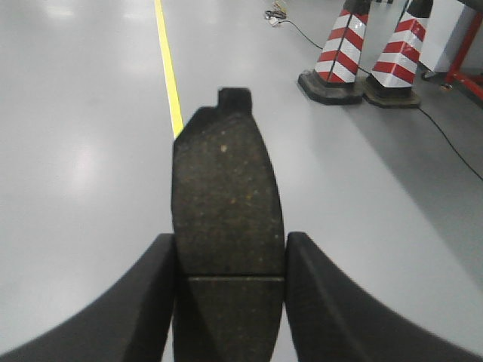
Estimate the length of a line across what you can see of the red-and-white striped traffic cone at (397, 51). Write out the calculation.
Real size ≈ 54.1 cm
Opposite edges: (390, 107), (402, 16)
Size in pixels = √((402 − 390)² + (107 − 16)²) = 92 px
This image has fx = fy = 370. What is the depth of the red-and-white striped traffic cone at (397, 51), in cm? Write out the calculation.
Distance = focal length × real size / size in pixels = 370 × 54.1 / 92 = 217.6 cm
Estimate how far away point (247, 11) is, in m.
3.46
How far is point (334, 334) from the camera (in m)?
0.07
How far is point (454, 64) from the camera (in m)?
2.59
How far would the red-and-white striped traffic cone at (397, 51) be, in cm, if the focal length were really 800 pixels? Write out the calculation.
Distance = focal length × real size / size in pixels = 800 × 54.1 / 92 = 470.4 cm
